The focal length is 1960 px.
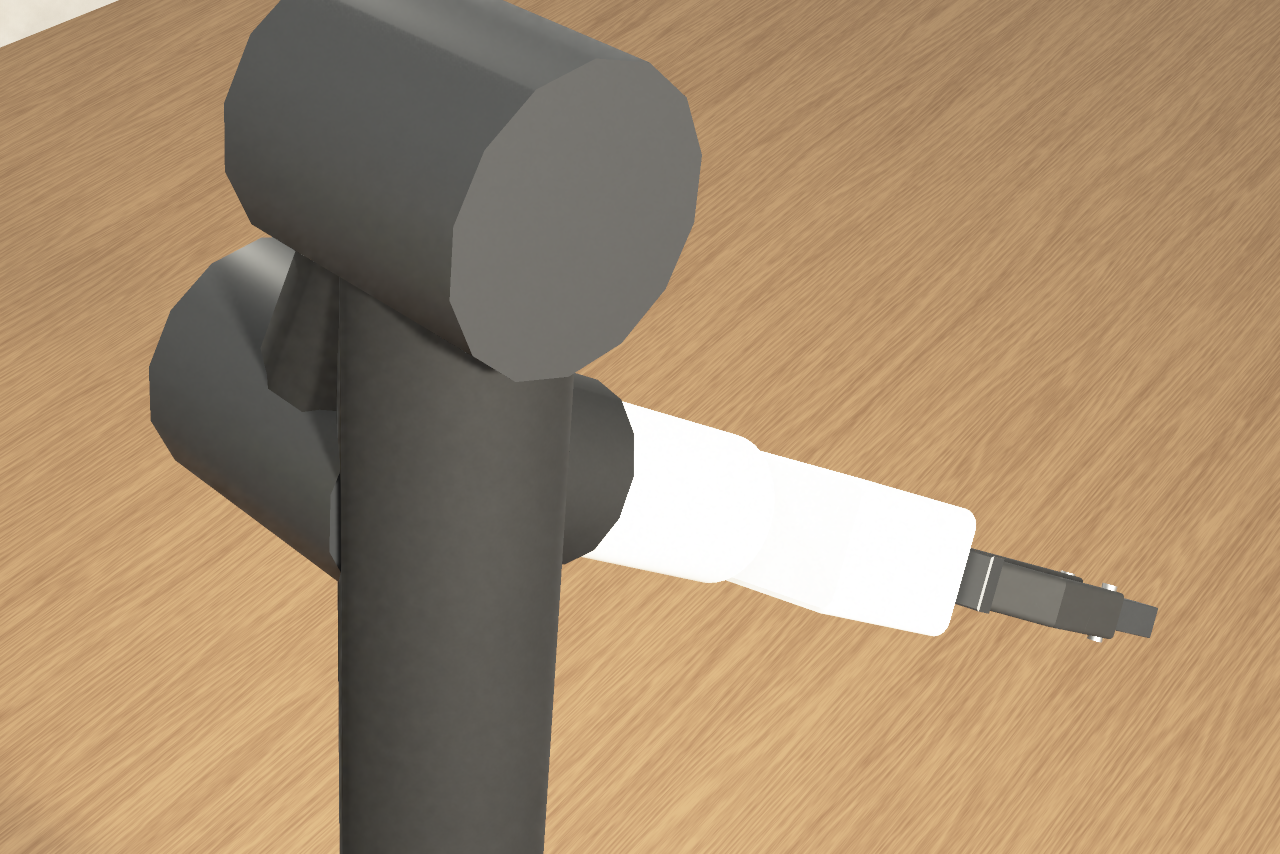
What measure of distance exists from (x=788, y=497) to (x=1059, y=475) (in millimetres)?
1774

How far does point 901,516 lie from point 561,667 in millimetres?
1555

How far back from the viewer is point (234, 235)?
2.762 metres

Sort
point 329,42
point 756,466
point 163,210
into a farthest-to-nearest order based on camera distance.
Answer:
point 163,210, point 756,466, point 329,42

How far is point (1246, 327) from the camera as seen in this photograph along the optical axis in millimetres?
2447

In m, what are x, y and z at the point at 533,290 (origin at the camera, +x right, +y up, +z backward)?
(-0.019, 0.025, -0.358)

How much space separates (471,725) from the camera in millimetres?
422

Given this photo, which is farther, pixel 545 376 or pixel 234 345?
pixel 234 345

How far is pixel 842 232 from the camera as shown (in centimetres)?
267.4

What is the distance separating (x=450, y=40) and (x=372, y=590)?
0.119 m

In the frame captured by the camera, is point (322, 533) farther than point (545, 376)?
Yes

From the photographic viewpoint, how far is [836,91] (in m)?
2.985

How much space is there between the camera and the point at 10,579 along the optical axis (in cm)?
221.3

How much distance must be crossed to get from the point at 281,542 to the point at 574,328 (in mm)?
1912

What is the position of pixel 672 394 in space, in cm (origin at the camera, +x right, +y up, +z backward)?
(4.0, 4.0, -241.0)

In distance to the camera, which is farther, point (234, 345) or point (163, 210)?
point (163, 210)

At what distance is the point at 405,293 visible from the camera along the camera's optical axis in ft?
1.170

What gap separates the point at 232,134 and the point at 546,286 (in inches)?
2.79

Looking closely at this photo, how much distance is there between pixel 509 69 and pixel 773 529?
214 mm

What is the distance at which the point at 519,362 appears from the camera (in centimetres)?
36.3

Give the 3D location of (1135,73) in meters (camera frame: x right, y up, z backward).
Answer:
(0.752, 0.536, -2.973)

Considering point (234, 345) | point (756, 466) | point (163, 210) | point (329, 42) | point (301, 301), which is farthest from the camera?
point (163, 210)

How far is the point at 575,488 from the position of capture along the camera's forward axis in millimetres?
471
